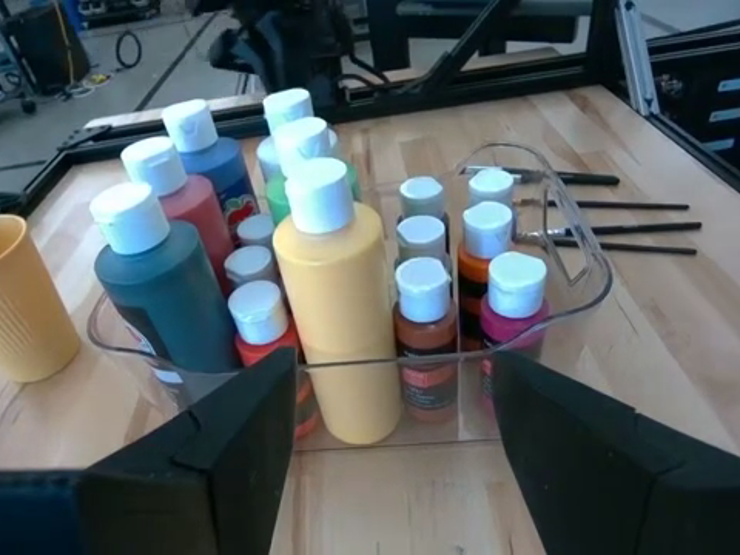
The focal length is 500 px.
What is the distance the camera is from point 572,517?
76 millimetres

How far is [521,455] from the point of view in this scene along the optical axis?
0.302 ft

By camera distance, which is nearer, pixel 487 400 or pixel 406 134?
pixel 487 400

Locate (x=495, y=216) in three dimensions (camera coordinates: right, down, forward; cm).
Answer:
(6.8, -3.3, 27.6)

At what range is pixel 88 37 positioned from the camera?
450.0 centimetres

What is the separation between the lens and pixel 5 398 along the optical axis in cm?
35.3

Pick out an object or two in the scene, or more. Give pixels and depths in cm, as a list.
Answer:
- bottles (313, 278): 20.8 cm

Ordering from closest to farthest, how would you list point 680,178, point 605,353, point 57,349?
point 605,353, point 57,349, point 680,178

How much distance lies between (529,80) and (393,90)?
0.588 ft

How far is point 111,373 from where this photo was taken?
0.361 m

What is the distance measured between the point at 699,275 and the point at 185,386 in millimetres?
358

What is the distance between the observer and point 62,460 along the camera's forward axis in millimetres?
307

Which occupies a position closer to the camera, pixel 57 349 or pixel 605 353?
pixel 605 353

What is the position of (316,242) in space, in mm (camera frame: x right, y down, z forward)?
(-22, -14, 208)

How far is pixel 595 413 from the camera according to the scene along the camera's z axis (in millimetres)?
75

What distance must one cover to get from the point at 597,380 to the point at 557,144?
1.064ft

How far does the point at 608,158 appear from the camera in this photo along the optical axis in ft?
1.684

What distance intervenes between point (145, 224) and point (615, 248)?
1.145 ft
